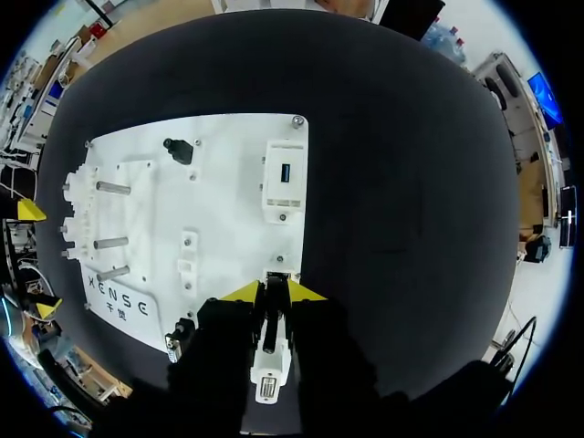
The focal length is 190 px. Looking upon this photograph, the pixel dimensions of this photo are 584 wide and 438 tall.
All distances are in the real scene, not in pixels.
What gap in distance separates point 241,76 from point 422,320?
13.08 inches

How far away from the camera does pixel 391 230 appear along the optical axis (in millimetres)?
154

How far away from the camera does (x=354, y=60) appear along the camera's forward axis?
15.8 cm

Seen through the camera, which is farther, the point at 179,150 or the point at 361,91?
the point at 361,91

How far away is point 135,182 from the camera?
5.80 inches

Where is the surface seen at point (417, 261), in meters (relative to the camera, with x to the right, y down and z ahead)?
(0.134, 0.047, 0.152)

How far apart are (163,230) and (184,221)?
2.5 cm

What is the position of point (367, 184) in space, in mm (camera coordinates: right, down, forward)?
(74, -25, 155)

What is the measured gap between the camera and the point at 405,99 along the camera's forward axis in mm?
155

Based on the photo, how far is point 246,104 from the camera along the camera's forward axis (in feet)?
0.522

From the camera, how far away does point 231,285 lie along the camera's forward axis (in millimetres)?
149

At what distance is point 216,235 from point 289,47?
217 millimetres

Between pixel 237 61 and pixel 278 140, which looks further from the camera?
pixel 237 61

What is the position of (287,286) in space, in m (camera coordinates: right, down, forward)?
(0.003, 0.039, 0.097)

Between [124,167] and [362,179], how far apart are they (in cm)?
23.4

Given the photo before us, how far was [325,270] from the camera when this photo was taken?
15.4 cm

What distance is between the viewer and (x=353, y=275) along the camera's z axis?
0.504ft

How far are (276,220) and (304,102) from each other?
0.368 feet

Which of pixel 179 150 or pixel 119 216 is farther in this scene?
pixel 119 216

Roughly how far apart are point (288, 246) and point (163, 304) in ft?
0.452

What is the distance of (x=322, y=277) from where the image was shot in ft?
0.506
